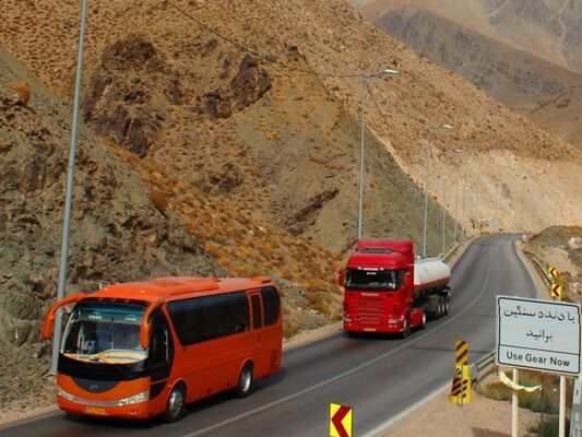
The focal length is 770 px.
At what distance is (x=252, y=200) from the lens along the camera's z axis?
206 ft

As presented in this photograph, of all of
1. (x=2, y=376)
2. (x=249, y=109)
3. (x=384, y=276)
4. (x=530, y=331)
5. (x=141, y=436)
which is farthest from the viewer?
(x=249, y=109)

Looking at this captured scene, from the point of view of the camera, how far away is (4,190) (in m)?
24.5

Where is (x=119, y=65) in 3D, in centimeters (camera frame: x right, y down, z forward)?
(-1676, -1500, 7542)

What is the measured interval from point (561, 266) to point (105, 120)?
149 ft

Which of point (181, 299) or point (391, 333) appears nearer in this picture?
point (181, 299)

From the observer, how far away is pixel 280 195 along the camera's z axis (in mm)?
62924

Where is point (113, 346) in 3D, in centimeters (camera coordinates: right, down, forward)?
(-366, 264, 1588)

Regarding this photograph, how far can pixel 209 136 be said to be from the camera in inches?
2733

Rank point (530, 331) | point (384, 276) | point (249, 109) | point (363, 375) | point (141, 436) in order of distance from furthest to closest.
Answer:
point (249, 109) → point (384, 276) → point (363, 375) → point (141, 436) → point (530, 331)

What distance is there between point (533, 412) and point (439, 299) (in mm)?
17123

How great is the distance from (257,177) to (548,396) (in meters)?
46.8

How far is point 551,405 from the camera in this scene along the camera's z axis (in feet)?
63.3

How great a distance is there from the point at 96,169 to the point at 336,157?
37.4 m

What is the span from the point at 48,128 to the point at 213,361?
14.7 metres

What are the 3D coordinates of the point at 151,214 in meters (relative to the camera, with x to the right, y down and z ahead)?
(-5.76, -0.16, 31.78)

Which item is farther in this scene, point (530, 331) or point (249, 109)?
point (249, 109)

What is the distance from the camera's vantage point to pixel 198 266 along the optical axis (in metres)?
33.1

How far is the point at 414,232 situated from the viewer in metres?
67.6

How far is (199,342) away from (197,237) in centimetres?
2128

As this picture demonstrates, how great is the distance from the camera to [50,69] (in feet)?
260

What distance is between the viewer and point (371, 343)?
29.2 metres
